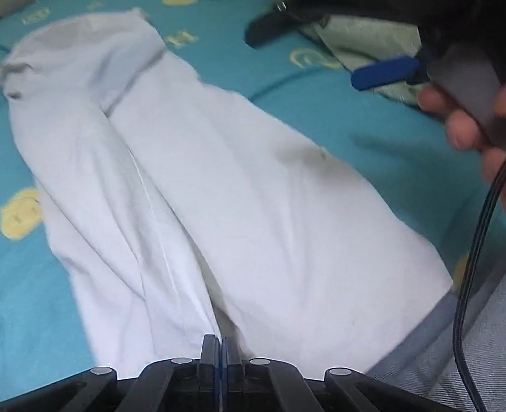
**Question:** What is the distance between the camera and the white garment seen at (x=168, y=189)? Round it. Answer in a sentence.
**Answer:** From where the picture was taken, the white garment seen at (x=168, y=189) is about 13 inches away.

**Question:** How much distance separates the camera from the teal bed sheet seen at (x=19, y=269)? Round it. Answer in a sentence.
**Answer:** The distance from the camera to the teal bed sheet seen at (x=19, y=269) is 12 inches.

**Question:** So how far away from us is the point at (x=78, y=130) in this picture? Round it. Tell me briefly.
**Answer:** The camera depth at the point at (x=78, y=130) is 15 inches.

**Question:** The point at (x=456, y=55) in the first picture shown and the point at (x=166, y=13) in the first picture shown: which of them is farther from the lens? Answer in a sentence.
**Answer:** Between the point at (x=456, y=55) in the first picture shown and the point at (x=166, y=13) in the first picture shown, the object deeper in the scene is the point at (x=166, y=13) in the first picture shown.

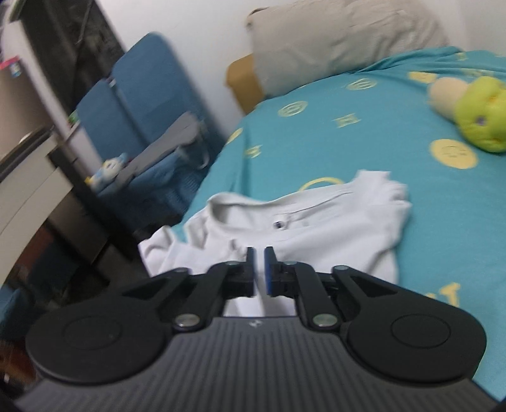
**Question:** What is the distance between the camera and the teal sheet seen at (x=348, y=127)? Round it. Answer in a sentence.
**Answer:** The camera depth at the teal sheet seen at (x=348, y=127) is 15 inches.

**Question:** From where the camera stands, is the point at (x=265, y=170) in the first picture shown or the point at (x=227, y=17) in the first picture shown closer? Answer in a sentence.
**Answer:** Of the point at (x=265, y=170) in the first picture shown and the point at (x=227, y=17) in the first picture shown, the camera is closer to the point at (x=265, y=170) in the first picture shown.

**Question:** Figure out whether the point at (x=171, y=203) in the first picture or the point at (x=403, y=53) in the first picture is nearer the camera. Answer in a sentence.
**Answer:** Of the point at (x=403, y=53) in the first picture and the point at (x=171, y=203) in the first picture, the shallower in depth is the point at (x=171, y=203) in the first picture.

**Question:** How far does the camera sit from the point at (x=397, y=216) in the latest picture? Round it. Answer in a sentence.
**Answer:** The point at (x=397, y=216) in the latest picture appears at a camera distance of 6 inches.

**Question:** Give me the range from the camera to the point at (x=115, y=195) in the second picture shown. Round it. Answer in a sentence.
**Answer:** From where the picture was taken, the point at (x=115, y=195) in the second picture shown is about 34 inches away.

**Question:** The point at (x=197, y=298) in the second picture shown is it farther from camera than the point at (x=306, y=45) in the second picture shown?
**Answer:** no

